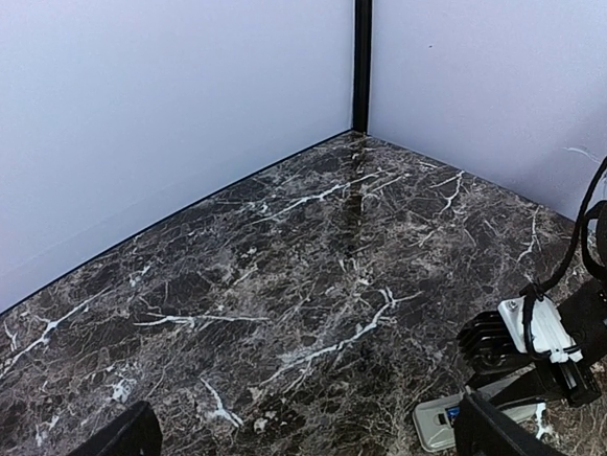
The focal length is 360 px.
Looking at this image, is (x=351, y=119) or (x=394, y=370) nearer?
(x=394, y=370)

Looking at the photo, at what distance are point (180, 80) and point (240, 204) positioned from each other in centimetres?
23.5

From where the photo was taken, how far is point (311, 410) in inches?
12.56

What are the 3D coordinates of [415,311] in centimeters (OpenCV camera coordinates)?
(13.5, 10.0, 41.2)

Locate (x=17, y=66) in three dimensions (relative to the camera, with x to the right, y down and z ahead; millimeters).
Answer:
(-374, -213, 331)

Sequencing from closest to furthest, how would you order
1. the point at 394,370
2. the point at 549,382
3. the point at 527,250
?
the point at 549,382 → the point at 394,370 → the point at 527,250

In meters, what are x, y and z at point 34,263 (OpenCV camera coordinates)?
(-0.420, 0.053, 0.451)

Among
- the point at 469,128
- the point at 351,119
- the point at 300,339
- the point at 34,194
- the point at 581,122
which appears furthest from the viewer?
the point at 351,119

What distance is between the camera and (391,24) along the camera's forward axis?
0.731 metres

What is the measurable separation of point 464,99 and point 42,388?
2.927 ft

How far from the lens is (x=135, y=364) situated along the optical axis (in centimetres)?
35.8

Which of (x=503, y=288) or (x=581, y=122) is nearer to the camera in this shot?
(x=503, y=288)

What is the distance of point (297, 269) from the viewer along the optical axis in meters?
0.477

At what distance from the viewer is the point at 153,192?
573 millimetres

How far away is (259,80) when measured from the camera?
64.1 cm

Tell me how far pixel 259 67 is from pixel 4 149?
0.462 metres

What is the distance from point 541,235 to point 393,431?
1.394 ft

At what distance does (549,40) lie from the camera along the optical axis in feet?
1.640

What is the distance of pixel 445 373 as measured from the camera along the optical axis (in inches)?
13.41

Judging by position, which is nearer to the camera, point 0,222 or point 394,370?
point 394,370

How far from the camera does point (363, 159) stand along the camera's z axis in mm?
727

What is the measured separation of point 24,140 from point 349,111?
0.727 metres

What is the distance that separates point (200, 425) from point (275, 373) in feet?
0.313
